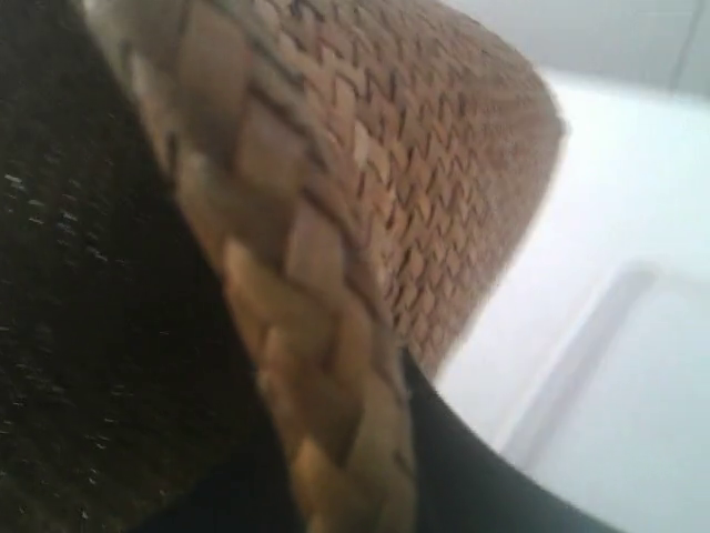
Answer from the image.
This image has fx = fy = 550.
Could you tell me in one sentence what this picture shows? It's a blurry close-up of the rim and side of a brown woven straw basket, with a dark interior on the left and pale white surfaces on the right.
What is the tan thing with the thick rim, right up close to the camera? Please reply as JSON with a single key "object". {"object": "woven straw basket"}
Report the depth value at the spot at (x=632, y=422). 14.7 in.
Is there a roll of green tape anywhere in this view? No, there isn't one.
